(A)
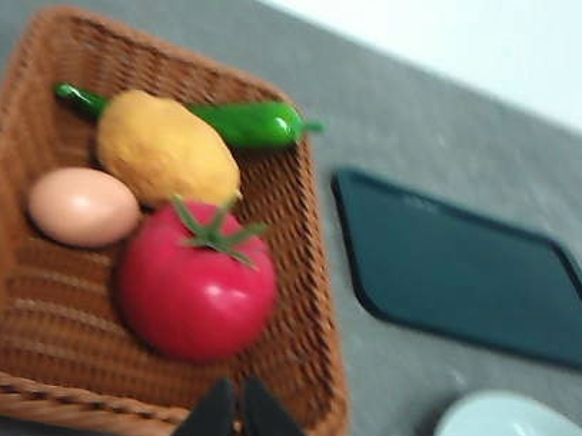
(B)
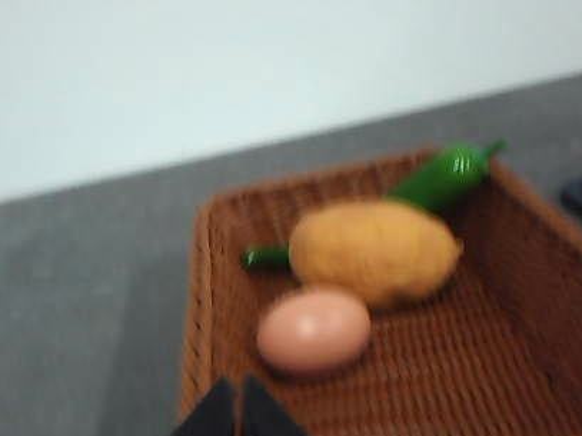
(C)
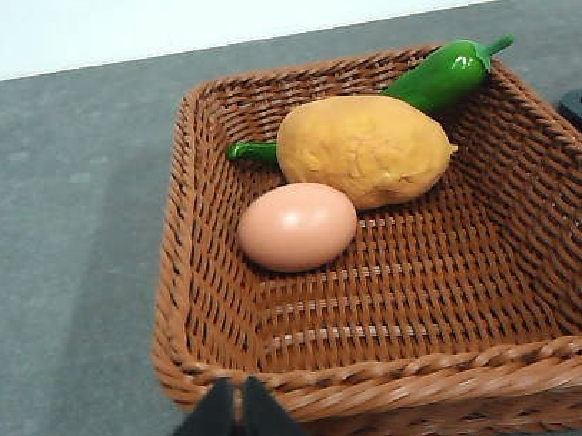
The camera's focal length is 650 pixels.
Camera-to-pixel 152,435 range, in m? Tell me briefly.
Depth: 0.264 meters.
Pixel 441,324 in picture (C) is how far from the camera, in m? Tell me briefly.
About 0.294 meters.
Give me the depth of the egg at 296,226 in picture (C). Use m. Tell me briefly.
0.311 meters from the camera.
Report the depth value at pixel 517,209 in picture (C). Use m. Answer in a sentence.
It's 0.336 meters away.
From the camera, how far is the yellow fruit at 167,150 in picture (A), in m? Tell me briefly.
0.371 meters or so.
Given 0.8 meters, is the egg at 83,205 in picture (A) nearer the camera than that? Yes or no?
Yes
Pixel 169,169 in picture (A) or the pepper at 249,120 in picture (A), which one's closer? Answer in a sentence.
Pixel 169,169 in picture (A) is nearer the lens.
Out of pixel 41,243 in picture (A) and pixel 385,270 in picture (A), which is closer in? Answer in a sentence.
Pixel 41,243 in picture (A) is nearer the lens.
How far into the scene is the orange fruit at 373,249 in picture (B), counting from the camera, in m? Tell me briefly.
0.352 meters from the camera.
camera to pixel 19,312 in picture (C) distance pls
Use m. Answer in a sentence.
It's 0.342 meters away.
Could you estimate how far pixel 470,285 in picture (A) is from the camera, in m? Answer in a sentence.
Its depth is about 0.543 meters.
